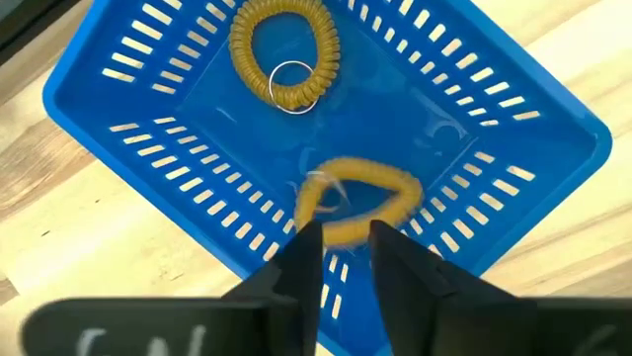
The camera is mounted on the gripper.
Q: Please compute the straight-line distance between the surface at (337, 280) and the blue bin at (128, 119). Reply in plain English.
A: The distance of the surface at (337, 280) from the blue bin at (128, 119) is about 11.2 cm.
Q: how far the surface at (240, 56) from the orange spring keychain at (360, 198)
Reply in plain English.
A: The estimated distance from the orange spring keychain at (360, 198) to the surface at (240, 56) is 8.7 cm.
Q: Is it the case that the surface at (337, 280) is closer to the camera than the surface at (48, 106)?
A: no
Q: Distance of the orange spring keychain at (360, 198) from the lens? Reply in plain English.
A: The distance between the lens and the orange spring keychain at (360, 198) is 15.9 cm.
